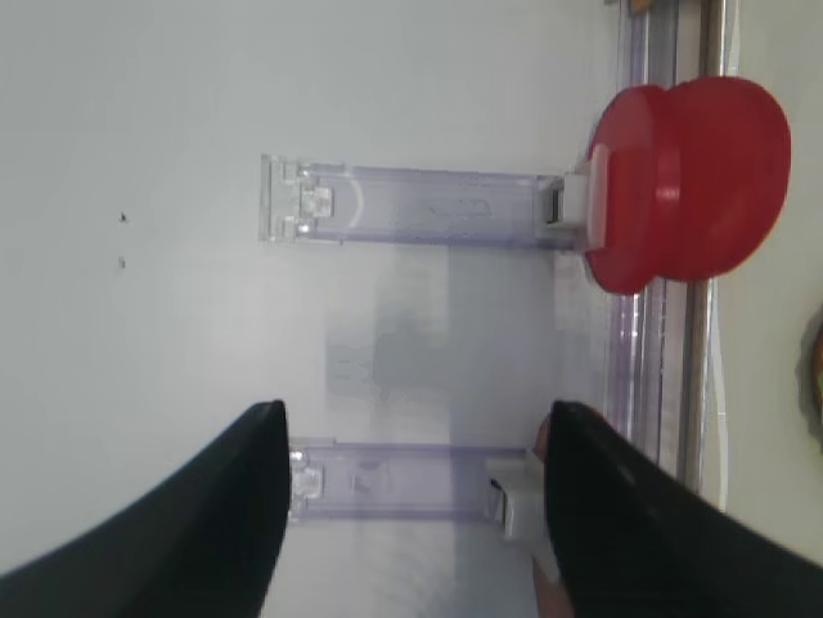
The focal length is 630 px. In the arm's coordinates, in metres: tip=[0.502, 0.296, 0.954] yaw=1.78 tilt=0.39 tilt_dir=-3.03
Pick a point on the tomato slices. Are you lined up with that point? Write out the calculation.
Tomato slices: pixel (688, 180)
Where the gripper would land: (397, 345)
Gap right in the picture ≈ 0.110 m
Gap up in the picture ≈ 0.067 m
Picture right, in the arm's axes = (cos(yaw), sin(yaw)) = (cos(1.78), sin(1.78)) = (-0.208, 0.978)
Picture up, in the arm's axes = (-sin(yaw), cos(yaw)) = (-0.978, -0.208)
Move = gap right × picture right + gap up × picture up = 0.110 × (-0.208, 0.978) + 0.067 × (-0.978, -0.208) = (-0.088, 0.094) m
Target = tip + move = (0.502, 0.296) + (-0.088, 0.094) = (0.414, 0.390) m
Distance to move = √((-0.088)² + 0.094²) = 0.129 m
Lined up (within 0.02 m)? 0.129 ≥ 0.02, so no
